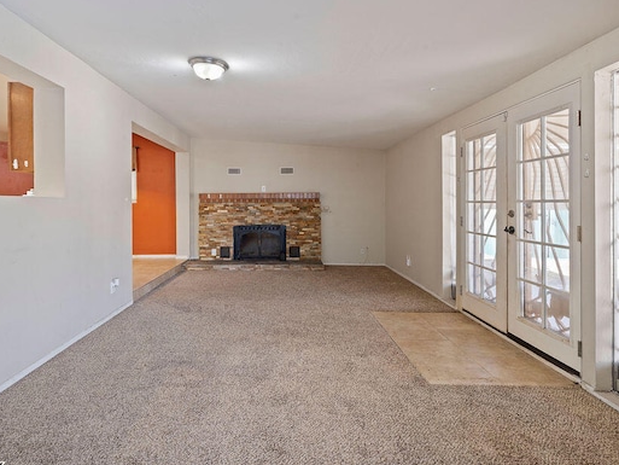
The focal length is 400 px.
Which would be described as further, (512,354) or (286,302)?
(286,302)

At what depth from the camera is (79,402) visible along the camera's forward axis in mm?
2192

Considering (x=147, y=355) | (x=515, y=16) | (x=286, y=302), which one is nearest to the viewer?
(x=515, y=16)

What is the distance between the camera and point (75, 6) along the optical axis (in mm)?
2260

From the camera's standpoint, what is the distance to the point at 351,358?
2.99 metres

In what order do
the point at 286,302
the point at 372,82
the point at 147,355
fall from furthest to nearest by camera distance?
the point at 286,302 > the point at 372,82 > the point at 147,355

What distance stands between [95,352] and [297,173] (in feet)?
17.3

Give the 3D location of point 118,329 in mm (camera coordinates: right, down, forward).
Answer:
(-1726, 872, 3536)

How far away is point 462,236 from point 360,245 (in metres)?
3.46

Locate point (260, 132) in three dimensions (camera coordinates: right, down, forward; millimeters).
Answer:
(-799, -1593, 6379)

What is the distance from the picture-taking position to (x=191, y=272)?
671 centimetres

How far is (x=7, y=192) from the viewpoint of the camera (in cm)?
670

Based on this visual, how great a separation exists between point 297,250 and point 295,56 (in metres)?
4.86

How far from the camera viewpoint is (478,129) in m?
4.00

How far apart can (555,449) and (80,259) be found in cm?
340

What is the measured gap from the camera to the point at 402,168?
657cm

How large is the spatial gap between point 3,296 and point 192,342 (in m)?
1.38

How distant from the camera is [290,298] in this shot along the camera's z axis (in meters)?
4.90

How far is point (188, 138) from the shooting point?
7.25m

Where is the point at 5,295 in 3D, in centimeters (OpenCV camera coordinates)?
(-188, 39, 237)

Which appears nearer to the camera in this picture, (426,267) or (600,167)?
(600,167)

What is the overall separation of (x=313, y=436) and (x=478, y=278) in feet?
9.17
